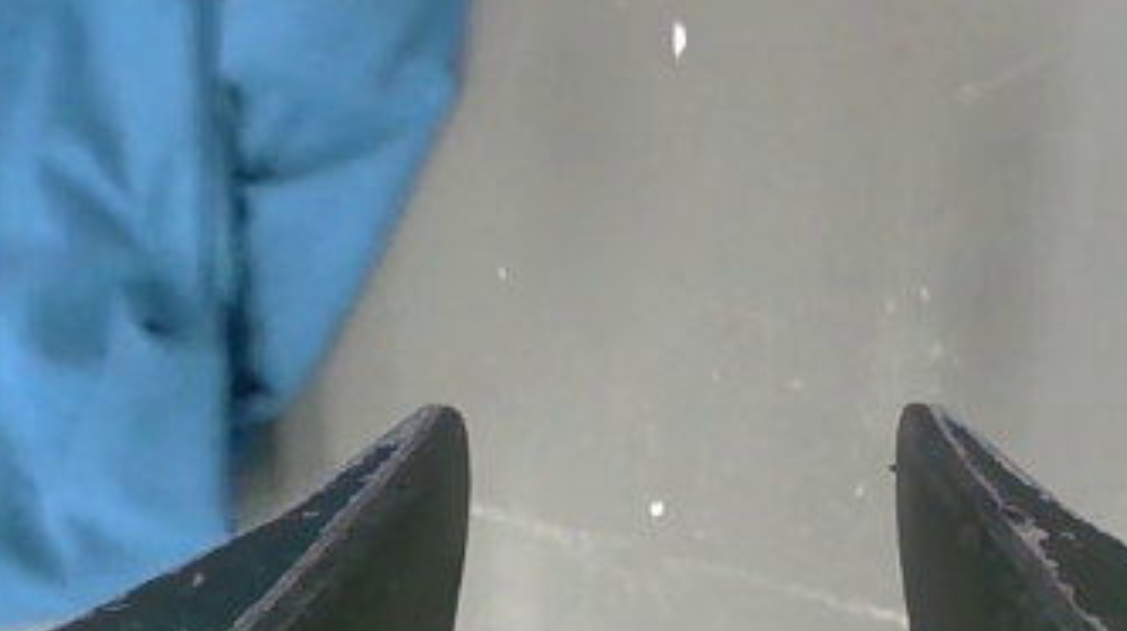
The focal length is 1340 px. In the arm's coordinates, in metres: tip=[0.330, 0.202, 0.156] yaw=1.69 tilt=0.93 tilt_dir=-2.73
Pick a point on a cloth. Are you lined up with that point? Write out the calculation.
Cloth: pixel (39, 96)
Going straight down, the gripper lands at: (926, 347)
Gap right in the image ≈ -0.206 m
Gap up in the image ≈ 0.056 m
Image right, in the arm's axes = (cos(yaw), sin(yaw)) = (cos(1.69), sin(1.69)) = (-0.119, 0.993)
Image up, in the arm's axes = (-sin(yaw), cos(yaw)) = (-0.993, -0.119)
Move = gap right × image right + gap up × image up = -0.206 × (-0.119, 0.993) + 0.056 × (-0.993, -0.119) = (-0.031, -0.211) m
New position = tip + move = (0.330, 0.202) + (-0.031, -0.211) = (0.299, -0.009) m
Length of the move = √((-0.031)² + (-0.211)²) = 0.213 m
Lined up (within 0.02 m)? 0.213 ≥ 0.02, so no
